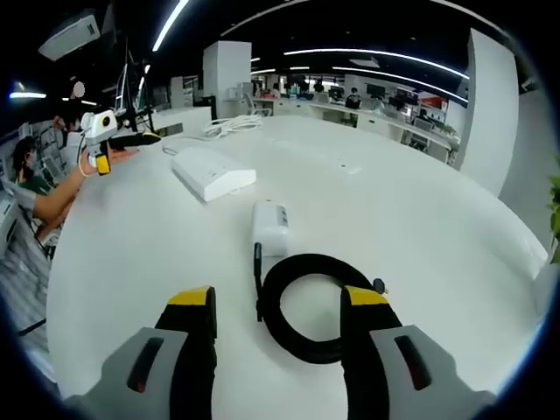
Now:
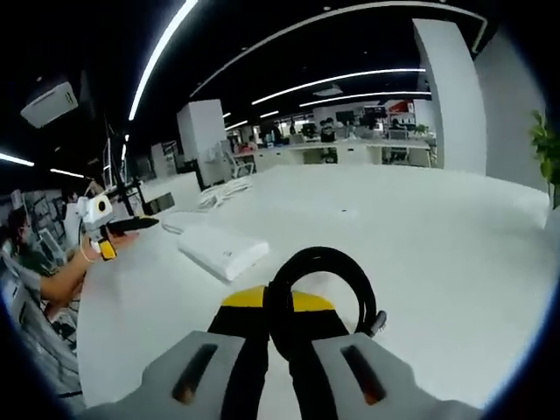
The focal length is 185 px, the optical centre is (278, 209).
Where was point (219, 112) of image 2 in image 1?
[248, 55]
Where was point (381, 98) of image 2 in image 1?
[417, 86]
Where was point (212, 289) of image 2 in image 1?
[190, 207]
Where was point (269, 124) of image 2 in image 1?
[297, 78]
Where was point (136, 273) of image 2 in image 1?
[124, 188]
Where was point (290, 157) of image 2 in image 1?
[310, 111]
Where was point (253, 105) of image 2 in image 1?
[285, 55]
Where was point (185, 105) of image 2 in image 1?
[214, 43]
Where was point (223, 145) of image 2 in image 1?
[245, 87]
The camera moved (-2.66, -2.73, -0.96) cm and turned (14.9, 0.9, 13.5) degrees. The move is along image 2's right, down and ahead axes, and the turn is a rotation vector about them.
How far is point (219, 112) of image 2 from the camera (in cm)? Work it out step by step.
Same point in image 1: (248, 55)
Lens distortion: too large to triangulate
Depth ≈ 454.7 cm
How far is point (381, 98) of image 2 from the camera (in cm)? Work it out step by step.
Same point in image 1: (417, 86)
Lens distortion: too large to triangulate
Depth ≈ 386.5 cm
